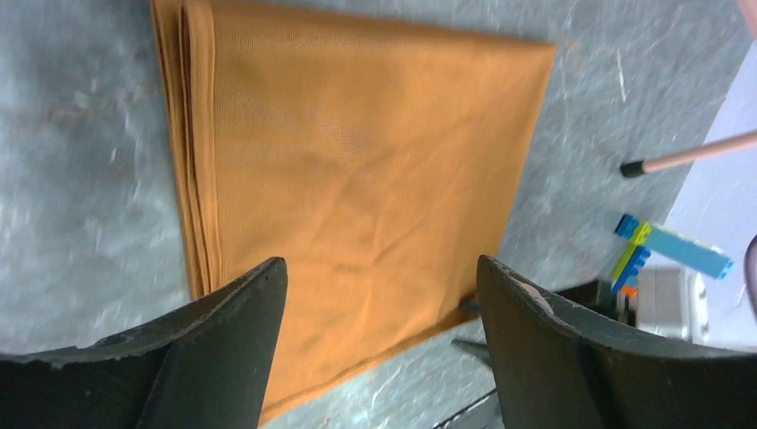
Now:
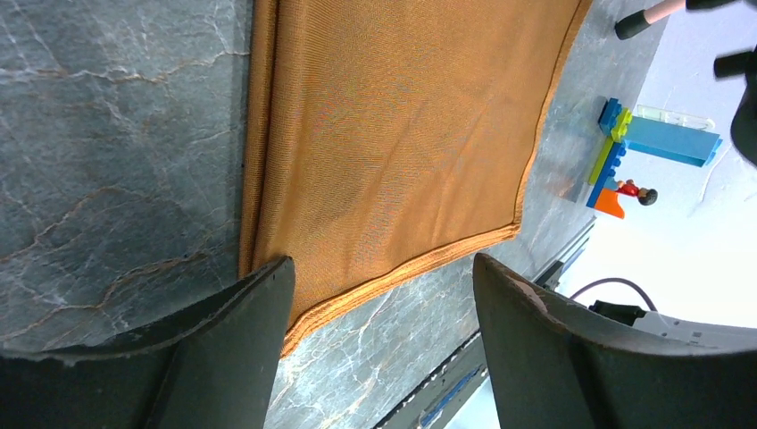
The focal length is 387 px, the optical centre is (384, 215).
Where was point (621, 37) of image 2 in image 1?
[625, 176]
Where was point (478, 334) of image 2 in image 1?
[482, 401]
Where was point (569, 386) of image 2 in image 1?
on the gripper
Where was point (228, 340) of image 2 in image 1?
on the gripper
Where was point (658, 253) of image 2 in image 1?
hidden
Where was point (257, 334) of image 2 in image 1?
on the gripper
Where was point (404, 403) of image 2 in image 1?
out of view
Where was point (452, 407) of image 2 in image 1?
out of view
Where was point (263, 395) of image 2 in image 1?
on the gripper
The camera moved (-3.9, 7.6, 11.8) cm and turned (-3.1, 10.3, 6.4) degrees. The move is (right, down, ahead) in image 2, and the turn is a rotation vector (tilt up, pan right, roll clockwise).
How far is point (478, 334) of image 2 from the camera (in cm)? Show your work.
Match in image 1: (482, 401)
Lens distortion: small
Corrected for the turn = (482, 401) rotated by (3.1, -10.3, -6.4) degrees = (427, 363)
Shift in x = 427 - 478 = -51 px
Pixels from centre = 427 - 384 = 43 px
Depth = (focal length * move right - pixels from centre * move ahead) / shift = (387 * (-3.9) - 43 * 11.8) / (-51) = (-1509.3 - 507.4) / (-51) = -2016.7 / (-51) = 39.5 cm
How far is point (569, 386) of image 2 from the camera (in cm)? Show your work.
Match in image 1: it moves with the camera, so can't triangulate
Estimated depth ~ 7.0 cm
